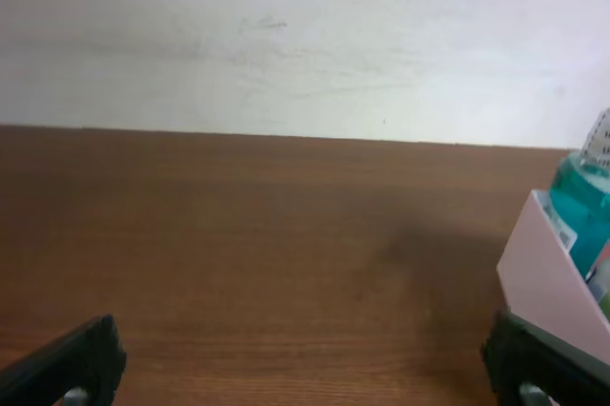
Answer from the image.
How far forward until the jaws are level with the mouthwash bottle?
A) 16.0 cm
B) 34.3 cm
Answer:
A
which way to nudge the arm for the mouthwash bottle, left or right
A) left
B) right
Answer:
B
